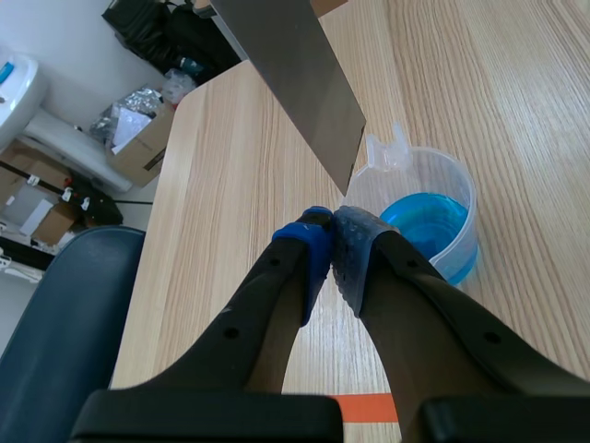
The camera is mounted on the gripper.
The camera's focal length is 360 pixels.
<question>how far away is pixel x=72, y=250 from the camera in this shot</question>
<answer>503 mm</answer>
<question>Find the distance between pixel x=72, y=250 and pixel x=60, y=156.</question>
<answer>1893 mm</answer>
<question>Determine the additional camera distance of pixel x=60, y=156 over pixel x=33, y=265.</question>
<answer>544 mm</answer>
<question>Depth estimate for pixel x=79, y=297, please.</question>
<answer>488 mm</answer>
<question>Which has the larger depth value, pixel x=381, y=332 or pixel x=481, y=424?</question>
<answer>pixel x=381, y=332</answer>
